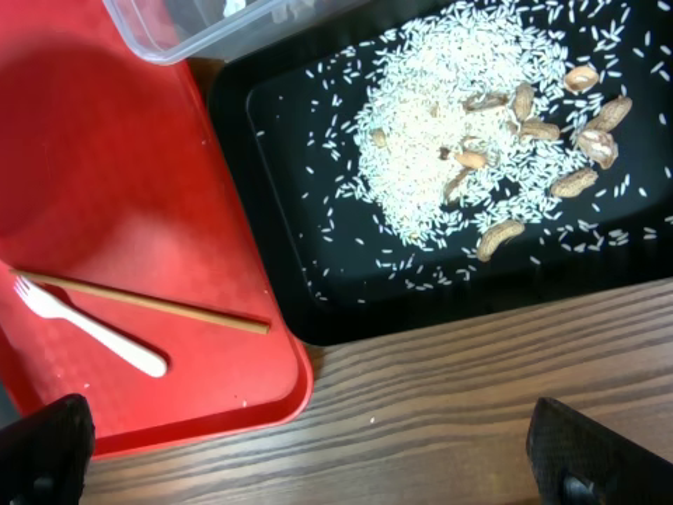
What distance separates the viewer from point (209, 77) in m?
0.30

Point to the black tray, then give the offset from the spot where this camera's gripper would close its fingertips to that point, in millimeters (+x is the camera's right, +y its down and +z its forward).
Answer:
(285,183), offset (-30, -83, 218)

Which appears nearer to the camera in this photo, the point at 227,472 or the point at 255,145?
the point at 255,145

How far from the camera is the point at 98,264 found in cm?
36.2

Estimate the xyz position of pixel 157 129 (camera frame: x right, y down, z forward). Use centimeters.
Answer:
(-12.9, -8.9, 32.0)

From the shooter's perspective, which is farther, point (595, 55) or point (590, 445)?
point (595, 55)

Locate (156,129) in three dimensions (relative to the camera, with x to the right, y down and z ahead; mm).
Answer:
(-130, -89, 320)

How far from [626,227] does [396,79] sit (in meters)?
0.17

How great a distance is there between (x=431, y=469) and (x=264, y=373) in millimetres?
151

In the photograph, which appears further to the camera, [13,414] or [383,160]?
[13,414]

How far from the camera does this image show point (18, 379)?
0.41m

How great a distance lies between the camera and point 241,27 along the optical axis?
0.647 ft

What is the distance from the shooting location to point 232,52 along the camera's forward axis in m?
0.25

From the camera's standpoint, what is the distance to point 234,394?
0.38m

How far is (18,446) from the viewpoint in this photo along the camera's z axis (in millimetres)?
69

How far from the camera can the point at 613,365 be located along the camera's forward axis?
0.31 metres

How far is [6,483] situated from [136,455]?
41.2 centimetres

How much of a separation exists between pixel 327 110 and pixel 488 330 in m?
0.18
